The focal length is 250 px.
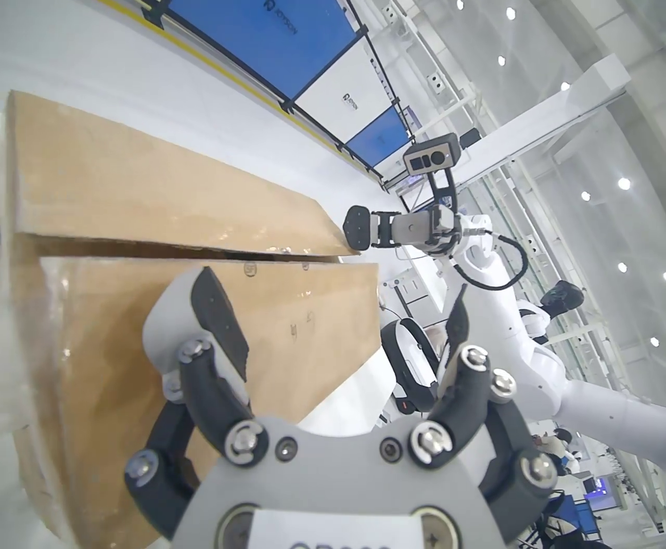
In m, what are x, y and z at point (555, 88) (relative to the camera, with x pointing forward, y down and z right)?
(4.005, -3.330, 3.851)

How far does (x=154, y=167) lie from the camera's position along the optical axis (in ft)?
0.52

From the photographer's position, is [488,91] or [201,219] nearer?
[201,219]

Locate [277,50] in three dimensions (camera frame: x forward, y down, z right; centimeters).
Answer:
(211.1, -199.6, -55.7)

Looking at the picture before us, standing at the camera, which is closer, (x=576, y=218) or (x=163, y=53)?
(x=163, y=53)

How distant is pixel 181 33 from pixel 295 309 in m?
2.61

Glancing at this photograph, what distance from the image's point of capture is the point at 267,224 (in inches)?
8.55

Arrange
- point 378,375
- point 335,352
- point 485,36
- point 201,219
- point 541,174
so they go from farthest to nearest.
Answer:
1. point 541,174
2. point 485,36
3. point 378,375
4. point 335,352
5. point 201,219

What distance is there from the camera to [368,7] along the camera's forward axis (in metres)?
4.49

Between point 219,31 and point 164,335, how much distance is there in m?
2.70

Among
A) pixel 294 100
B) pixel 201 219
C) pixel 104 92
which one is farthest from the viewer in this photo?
pixel 294 100

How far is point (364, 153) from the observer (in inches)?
160.34

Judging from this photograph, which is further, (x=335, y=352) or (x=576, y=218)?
(x=576, y=218)

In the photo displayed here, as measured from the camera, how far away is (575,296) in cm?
153.1

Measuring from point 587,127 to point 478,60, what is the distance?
245.9 cm

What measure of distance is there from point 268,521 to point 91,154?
18.6 centimetres

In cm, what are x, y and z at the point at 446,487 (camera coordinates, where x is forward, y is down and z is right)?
(5.3, 4.8, 2.4)

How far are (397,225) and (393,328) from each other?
5.487 feet

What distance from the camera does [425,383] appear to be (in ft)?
5.95

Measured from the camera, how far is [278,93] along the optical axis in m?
2.54

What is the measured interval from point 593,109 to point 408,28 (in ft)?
12.11

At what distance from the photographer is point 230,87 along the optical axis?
6.477 feet

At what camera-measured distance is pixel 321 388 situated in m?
0.22
